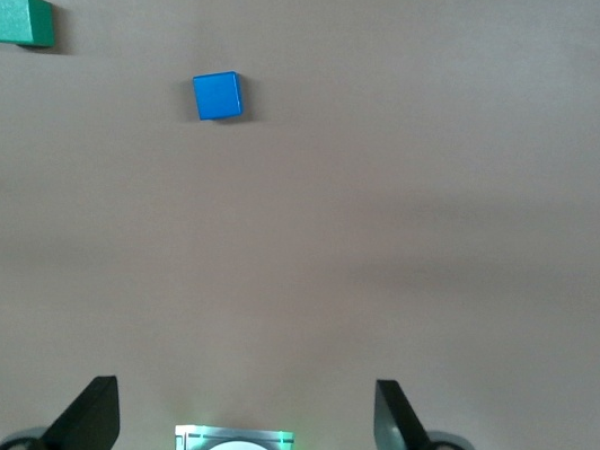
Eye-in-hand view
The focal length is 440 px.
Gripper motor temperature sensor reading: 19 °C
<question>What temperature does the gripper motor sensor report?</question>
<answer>19 °C</answer>
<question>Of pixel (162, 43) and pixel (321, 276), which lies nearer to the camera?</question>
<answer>Pixel (162, 43).</answer>
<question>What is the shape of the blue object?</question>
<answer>A cube</answer>
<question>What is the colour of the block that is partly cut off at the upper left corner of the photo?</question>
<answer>The block at the upper left corner is green.</answer>
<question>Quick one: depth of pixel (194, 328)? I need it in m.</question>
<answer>0.651 meters.</answer>
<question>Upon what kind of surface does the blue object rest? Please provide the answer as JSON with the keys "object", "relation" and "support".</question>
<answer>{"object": "blue object", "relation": "on", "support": "plain greyish-brown surface"}</answer>
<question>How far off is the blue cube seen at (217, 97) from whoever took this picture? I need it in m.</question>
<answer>0.506 meters.</answer>
